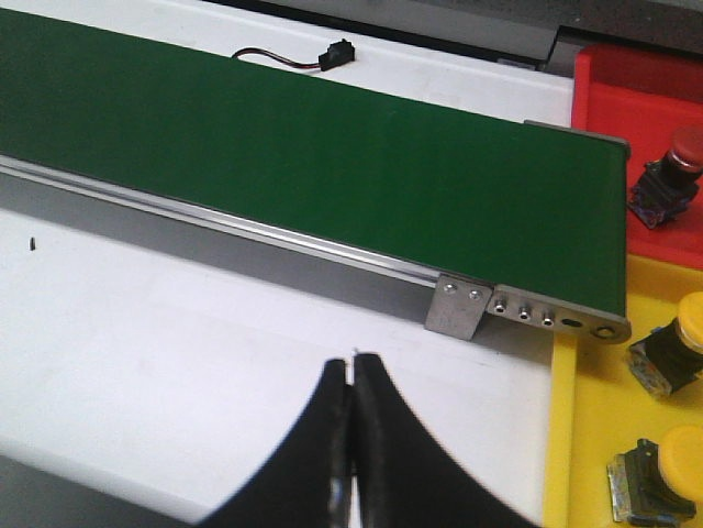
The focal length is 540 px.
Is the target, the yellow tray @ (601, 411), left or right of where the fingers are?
right
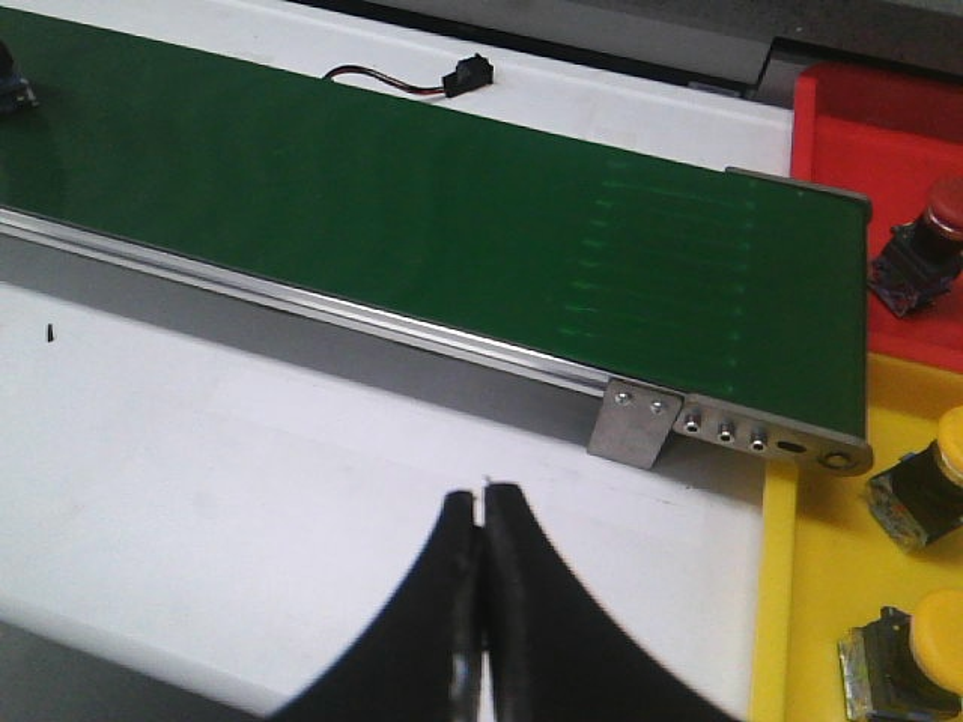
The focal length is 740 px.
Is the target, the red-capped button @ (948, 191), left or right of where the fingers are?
right
